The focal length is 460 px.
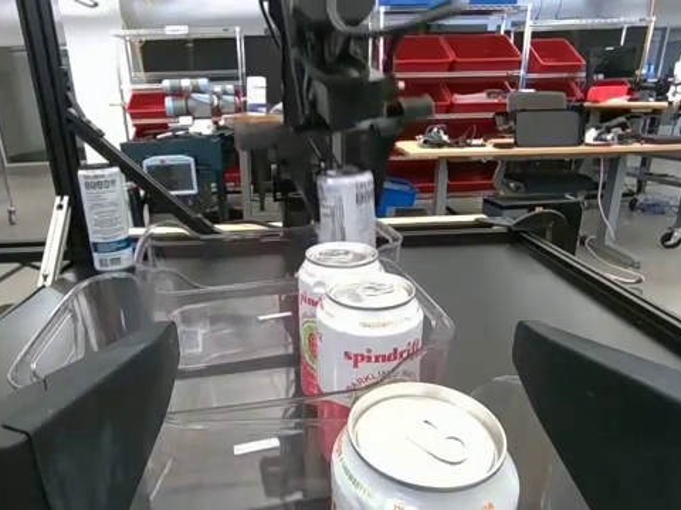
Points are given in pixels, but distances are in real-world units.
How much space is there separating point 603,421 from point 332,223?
0.35m

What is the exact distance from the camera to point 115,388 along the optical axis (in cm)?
7.5

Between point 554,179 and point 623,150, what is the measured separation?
369 millimetres

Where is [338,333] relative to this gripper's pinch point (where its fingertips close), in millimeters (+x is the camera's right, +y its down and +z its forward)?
(-3, 27, 159)

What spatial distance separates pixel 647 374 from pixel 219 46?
12.193 feet

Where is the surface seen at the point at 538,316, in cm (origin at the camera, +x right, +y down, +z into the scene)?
(22.4, 7.1, 54.0)

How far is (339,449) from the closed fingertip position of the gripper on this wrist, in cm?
8.9

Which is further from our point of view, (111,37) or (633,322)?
(111,37)

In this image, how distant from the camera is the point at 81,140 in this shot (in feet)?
2.12

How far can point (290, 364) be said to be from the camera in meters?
0.43

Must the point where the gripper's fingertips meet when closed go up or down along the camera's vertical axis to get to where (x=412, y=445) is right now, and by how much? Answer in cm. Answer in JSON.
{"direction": "down", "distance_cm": 4.8}

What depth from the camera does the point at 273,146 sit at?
1.303 feet

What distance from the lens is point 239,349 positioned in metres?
0.45

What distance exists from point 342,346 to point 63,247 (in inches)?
21.32

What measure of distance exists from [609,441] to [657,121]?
3.31 metres

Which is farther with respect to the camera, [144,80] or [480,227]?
[144,80]

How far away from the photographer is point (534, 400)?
101 millimetres

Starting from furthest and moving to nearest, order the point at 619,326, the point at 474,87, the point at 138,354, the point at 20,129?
the point at 20,129 > the point at 474,87 > the point at 619,326 > the point at 138,354

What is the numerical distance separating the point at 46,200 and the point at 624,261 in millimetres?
4023

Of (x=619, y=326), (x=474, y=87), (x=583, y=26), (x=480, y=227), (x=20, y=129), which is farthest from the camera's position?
(x=20, y=129)

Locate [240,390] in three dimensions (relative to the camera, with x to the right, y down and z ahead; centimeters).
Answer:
(-8.8, 11.8, 39.1)

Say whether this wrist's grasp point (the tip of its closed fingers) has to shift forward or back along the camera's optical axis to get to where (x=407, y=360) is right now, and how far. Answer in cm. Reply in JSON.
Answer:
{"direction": "forward", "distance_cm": 15.9}

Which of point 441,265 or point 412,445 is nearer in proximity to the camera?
point 412,445

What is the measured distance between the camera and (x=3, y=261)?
0.69m

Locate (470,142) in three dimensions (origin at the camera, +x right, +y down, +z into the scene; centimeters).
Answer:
(62.3, -54.7, 228.4)

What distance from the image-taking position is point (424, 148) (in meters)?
2.20

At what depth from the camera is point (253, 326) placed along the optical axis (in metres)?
0.49
